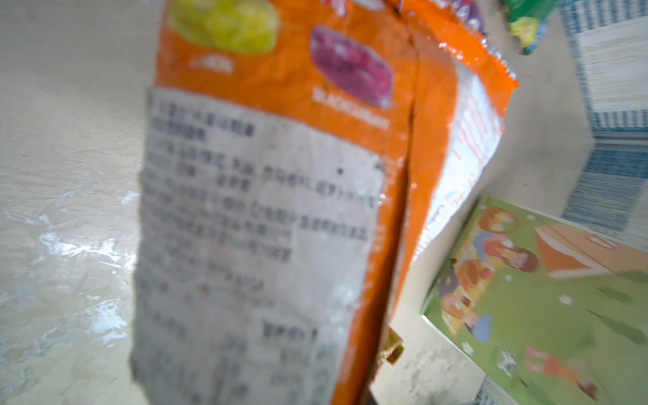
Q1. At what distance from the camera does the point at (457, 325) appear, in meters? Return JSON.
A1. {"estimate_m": 0.336}

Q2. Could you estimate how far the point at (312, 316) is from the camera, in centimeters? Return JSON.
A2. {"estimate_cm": 5.3}

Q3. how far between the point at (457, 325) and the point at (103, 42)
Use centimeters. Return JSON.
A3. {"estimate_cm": 45.4}

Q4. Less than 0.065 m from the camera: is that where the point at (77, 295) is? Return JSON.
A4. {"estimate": false}

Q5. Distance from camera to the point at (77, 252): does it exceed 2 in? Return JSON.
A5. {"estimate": true}

